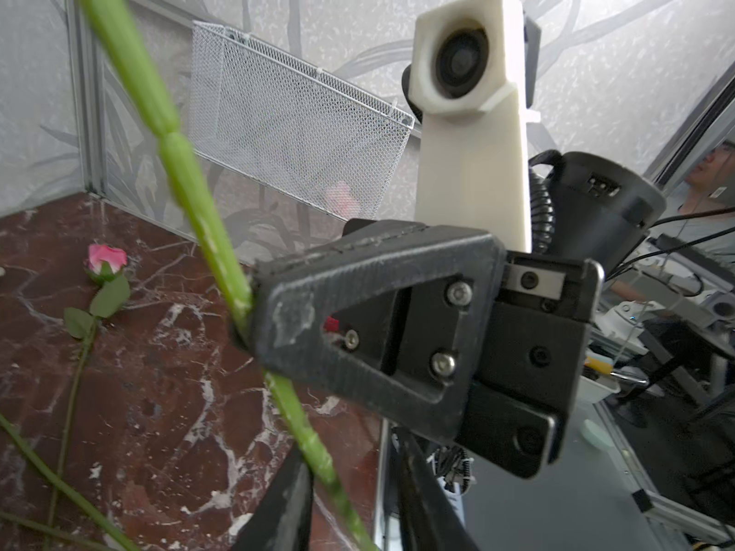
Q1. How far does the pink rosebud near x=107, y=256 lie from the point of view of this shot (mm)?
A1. 467 mm

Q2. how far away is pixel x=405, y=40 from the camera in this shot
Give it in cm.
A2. 51.0 cm

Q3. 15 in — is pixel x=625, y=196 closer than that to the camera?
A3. yes

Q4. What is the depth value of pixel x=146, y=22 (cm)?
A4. 53.1 cm

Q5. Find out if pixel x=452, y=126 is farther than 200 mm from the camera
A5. no

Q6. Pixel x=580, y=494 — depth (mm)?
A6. 549 mm

